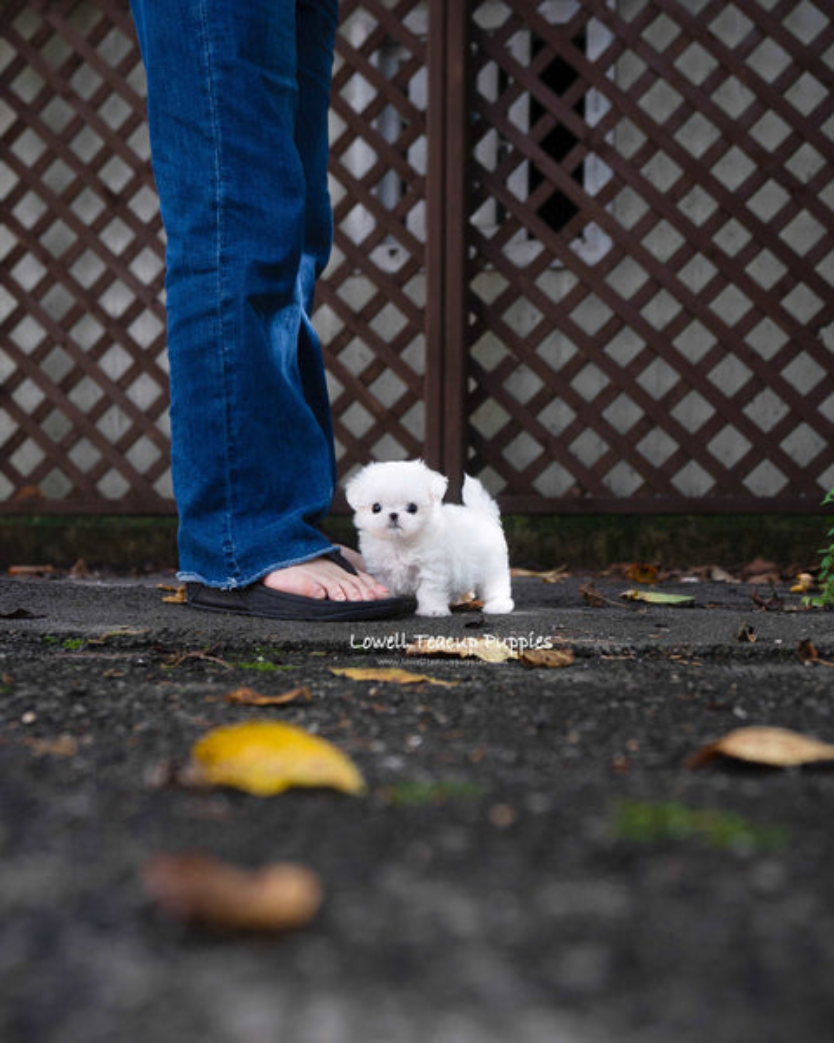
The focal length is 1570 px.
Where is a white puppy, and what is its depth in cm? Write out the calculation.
Pixel: (430, 538)
Edge pixels: (351, 478), (511, 602)
Size in pixels = √((511 - 351)² + (602 - 478)²) = 202 px
Actual size ≈ 20.1 cm
Depth = focal length · actual size / size in pixels = 1570 · 20.1 / 202 = 156.2 cm
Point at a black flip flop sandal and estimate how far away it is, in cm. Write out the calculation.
Pixel: (294, 602)
Edge pixels: (186, 597), (414, 607)
Size in pixels = √((414 - 186)² + (607 - 597)²) = 228 px
Actual size ≈ 20.6 cm
Depth = focal length · actual size / size in pixels = 1570 · 20.6 / 228 = 141.9 cm
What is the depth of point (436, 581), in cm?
155.0
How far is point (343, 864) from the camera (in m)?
0.801
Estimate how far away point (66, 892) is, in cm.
78.4
